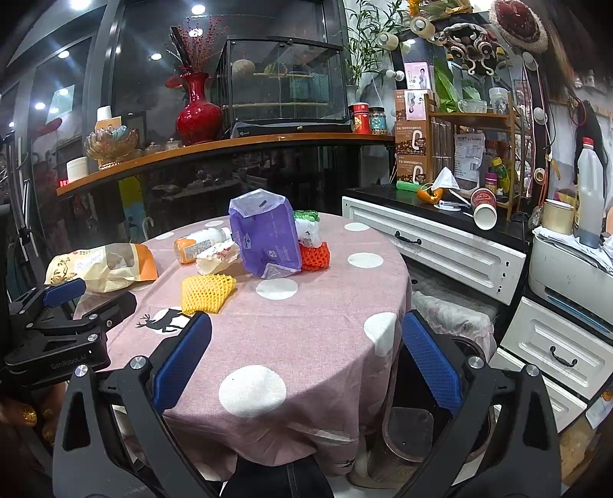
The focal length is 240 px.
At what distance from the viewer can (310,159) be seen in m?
1.768

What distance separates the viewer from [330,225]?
67.5cm

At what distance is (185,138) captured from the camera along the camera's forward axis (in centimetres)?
91.6

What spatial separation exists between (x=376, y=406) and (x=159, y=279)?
48.1cm

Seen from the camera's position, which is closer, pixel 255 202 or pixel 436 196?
pixel 255 202

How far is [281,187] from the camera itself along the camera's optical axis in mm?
1661

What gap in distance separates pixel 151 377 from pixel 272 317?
26.1cm

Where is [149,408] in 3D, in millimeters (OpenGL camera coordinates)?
(-48, -49, -47)

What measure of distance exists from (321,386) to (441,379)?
0.175m

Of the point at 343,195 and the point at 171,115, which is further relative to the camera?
the point at 171,115

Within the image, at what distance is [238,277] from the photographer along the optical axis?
429 millimetres

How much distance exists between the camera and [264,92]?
1021 millimetres

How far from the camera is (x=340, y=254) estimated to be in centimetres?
49.5

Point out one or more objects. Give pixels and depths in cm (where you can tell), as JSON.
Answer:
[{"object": "orange-white bottle", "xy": [199, 241], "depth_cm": 49.4}, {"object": "yellow foam net", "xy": [207, 293]}, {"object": "purple plastic bag", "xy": [264, 234], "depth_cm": 36.8}, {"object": "beige-orange paper bag", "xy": [101, 266]}, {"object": "white drawer cabinet", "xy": [440, 249], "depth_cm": 63.4}, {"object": "orange net", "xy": [315, 257]}]

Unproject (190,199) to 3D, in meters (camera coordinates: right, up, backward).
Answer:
(-0.885, 0.368, -1.608)

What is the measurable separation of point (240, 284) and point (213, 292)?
0.205 feet

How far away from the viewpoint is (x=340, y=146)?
143.7 centimetres

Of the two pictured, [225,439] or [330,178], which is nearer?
[225,439]
